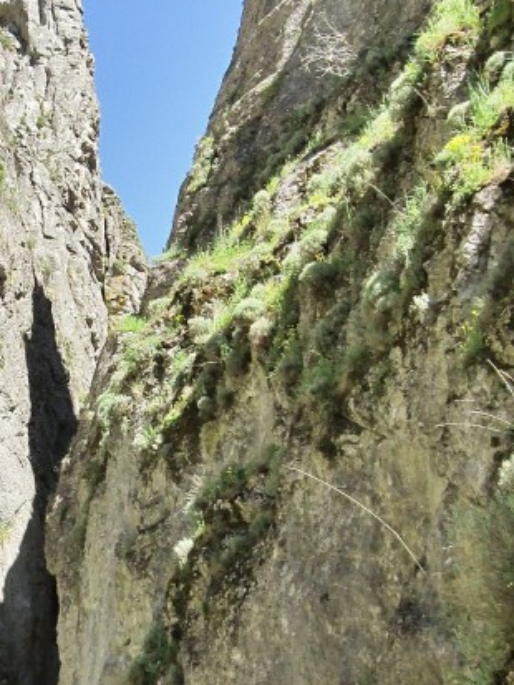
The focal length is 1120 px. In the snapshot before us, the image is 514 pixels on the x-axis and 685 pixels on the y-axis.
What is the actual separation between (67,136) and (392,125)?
76.9 ft

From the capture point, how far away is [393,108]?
11623 millimetres

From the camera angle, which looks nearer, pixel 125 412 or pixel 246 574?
pixel 246 574

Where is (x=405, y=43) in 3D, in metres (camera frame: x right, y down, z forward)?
(2.07, -4.23, 16.28)

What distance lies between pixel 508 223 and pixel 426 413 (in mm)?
1741

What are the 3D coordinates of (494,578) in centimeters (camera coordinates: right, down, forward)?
(101, 102, 497)

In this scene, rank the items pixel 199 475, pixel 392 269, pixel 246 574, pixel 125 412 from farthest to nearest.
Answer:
pixel 125 412
pixel 199 475
pixel 246 574
pixel 392 269

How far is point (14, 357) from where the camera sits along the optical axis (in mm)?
23721

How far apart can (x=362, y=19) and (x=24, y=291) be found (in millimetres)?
11002

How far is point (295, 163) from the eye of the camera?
17.1 m

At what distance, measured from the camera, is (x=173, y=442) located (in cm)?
1467

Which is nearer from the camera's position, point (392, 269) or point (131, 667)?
point (392, 269)

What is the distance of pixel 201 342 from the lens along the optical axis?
49.7ft

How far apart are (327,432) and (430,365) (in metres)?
2.23

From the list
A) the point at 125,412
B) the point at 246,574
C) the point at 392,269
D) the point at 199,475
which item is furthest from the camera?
the point at 125,412

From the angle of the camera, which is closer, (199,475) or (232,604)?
(232,604)

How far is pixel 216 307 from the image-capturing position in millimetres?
15709

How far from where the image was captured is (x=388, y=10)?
17363 millimetres

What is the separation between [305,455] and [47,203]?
809 inches

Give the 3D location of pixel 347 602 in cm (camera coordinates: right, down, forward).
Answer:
(80, 235, 1022)

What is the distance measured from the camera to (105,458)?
55.6ft

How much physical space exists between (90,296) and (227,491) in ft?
66.4

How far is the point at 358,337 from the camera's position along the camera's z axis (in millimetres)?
10376
